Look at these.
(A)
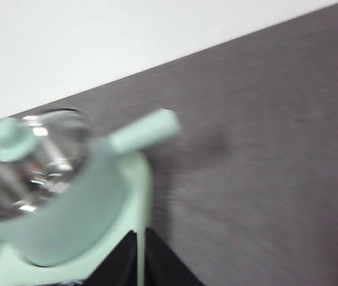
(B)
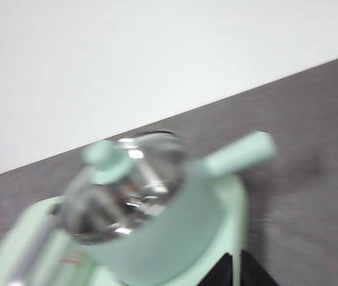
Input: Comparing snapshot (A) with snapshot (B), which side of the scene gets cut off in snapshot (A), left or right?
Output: Left.
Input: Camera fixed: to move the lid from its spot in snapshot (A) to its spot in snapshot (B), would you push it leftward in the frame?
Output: No.
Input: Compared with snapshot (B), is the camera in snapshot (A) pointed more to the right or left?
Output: Right.
